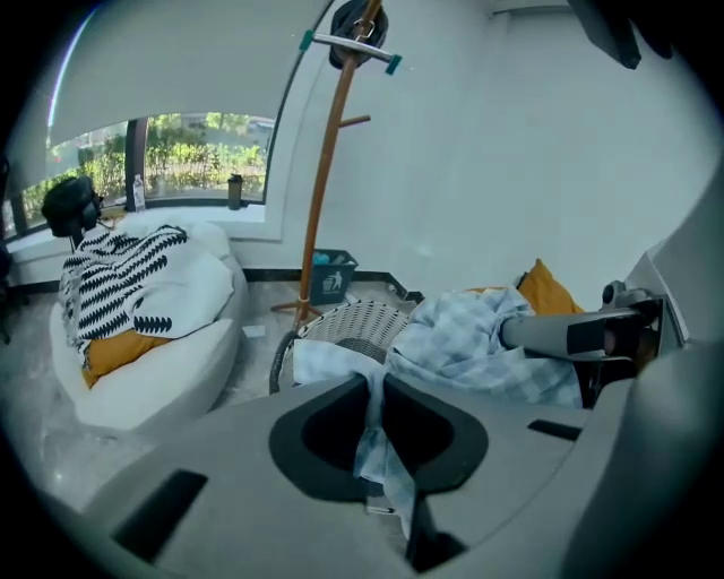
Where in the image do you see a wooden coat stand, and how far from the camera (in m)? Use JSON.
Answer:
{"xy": [326, 171], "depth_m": 0.396}

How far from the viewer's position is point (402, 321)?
0.459 meters

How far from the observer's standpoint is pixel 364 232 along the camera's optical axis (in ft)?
3.425

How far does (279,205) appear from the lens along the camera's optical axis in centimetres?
75.1

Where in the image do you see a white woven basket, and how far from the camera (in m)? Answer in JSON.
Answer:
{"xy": [341, 322], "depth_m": 0.434}

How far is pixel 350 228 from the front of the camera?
0.992 meters

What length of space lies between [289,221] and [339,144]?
1.540 feet

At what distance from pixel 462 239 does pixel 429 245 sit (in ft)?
0.753

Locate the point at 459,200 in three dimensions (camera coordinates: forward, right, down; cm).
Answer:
(91.6, 57.6, -55.5)

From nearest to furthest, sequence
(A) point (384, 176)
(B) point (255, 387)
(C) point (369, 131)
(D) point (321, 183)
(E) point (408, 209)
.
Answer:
(D) point (321, 183), (B) point (255, 387), (C) point (369, 131), (A) point (384, 176), (E) point (408, 209)

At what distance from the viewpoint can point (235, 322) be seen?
0.442m

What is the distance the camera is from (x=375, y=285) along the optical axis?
1.287m

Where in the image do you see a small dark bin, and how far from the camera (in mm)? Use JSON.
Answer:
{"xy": [330, 275], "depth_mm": 851}

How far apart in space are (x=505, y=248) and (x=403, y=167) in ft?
2.398

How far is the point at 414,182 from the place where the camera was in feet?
3.125

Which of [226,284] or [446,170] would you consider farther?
[446,170]

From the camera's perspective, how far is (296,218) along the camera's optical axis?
83.1 cm

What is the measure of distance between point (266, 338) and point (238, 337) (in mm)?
203

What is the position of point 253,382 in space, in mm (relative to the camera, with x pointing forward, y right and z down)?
(504, -405, 334)

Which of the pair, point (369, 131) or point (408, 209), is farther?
point (408, 209)
